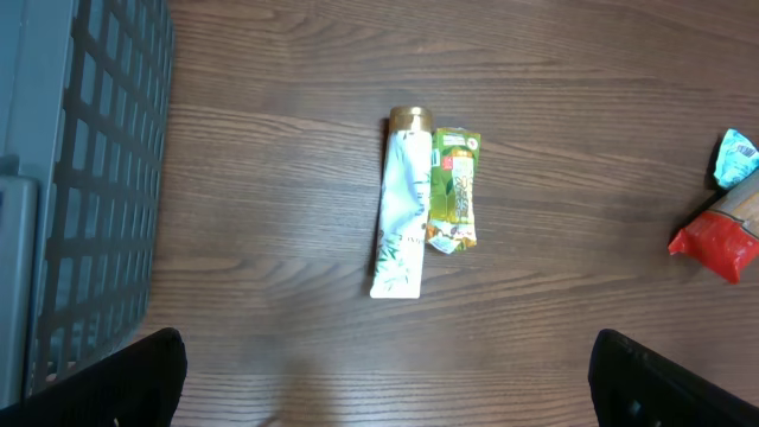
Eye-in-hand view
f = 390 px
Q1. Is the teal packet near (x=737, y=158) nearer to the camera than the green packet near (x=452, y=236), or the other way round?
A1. Of the green packet near (x=452, y=236) and the teal packet near (x=737, y=158), nearest the camera position is the green packet.

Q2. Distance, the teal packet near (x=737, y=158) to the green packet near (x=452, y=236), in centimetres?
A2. Going straight from the teal packet near (x=737, y=158) to the green packet near (x=452, y=236) covers 46.2 centimetres.

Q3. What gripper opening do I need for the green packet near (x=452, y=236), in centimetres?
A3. The green packet near (x=452, y=236) measures 4.4 centimetres across.

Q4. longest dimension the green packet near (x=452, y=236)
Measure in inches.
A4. The span of the green packet near (x=452, y=236) along its longest direction is 5.5 inches.

